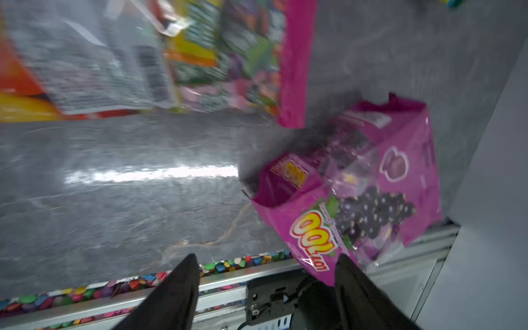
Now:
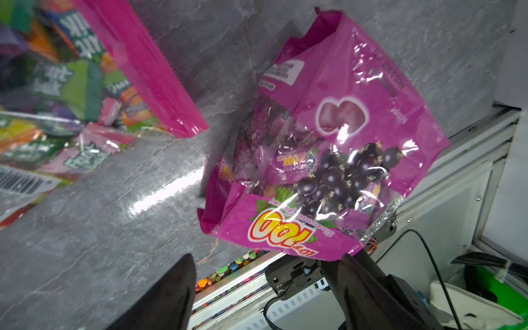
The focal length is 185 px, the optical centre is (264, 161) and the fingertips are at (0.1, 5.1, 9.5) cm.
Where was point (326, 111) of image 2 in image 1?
[389, 155]
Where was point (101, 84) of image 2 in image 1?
[266, 60]
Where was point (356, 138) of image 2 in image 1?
[393, 184]
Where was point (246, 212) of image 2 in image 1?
[305, 204]
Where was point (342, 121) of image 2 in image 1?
[390, 167]
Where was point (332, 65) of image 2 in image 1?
[409, 127]
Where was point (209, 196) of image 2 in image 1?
[261, 182]
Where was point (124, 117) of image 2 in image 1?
[262, 88]
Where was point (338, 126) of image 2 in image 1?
[387, 169]
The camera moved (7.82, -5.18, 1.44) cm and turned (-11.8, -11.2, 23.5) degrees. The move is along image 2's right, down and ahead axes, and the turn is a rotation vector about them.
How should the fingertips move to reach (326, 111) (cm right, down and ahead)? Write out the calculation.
Match in image 1: (389, 155)
Lens distortion: small
Without the rotation = (389, 155) rotated by (11.8, 11.2, -23.5) degrees = (435, 41)
Parallax in x = 435 - 326 = 109 px
Pixels from centre = 435 - 264 = 171 px
Depth = (focal length · move right - pixels from centre · move ahead) / parallax = (185 · 7.82 - 171 · 1.44) / 109 = (1446.7 - 246.24) / 109 = 1200.46 / 109 = 11.0 cm
Right of the camera ≈ 3.7 cm
Down from the camera ≈ -2.8 cm
From the fingertips = (right, down, depth) - fingertips = (3.7, -2.8, 11.0) - (0.1, 5.1, 9.5) = (3.6, -7.9, 1.5) cm
Between the fingers? no
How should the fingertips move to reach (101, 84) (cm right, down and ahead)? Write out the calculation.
Match in image 1: (266, 60)
Lens distortion: small
Without the rotation = (266, 60) rotated by (11.8, 11.2, -23.5) degrees = (249, 6)
Parallax in x = 249 - 101 = 148 px
Pixels from centre = 249 - 264 = -15 px
Depth = (focal length · move right - pixels from centre · move ahead) / parallax = (185 · 7.82 - (-15) · 1.44) / 148 = (1446.7 - (-21.6)) / 148 = 1468.3 / 148 = 9.9 cm
Right of the camera ≈ -8.8 cm
Down from the camera ≈ -3.9 cm
From the fingertips = (right, down, depth) - fingertips = (-8.8, -3.9, 9.9) - (0.1, 5.1, 9.5) = (-8.9, -9.0, 0.4) cm
Between the fingers? no
